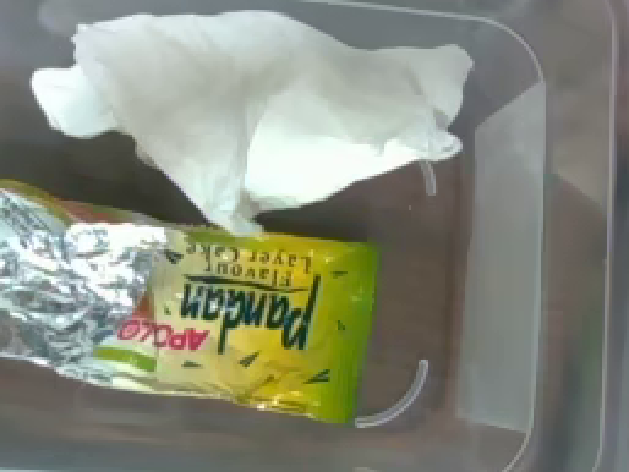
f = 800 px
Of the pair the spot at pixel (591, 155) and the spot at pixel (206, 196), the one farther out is the spot at pixel (206, 196).
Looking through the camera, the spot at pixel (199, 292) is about 0.24 m away.
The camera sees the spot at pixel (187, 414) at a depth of 0.25 m.
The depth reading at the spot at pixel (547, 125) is 0.20 m.
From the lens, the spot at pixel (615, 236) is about 0.17 m away.
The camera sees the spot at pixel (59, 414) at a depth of 0.25 m.
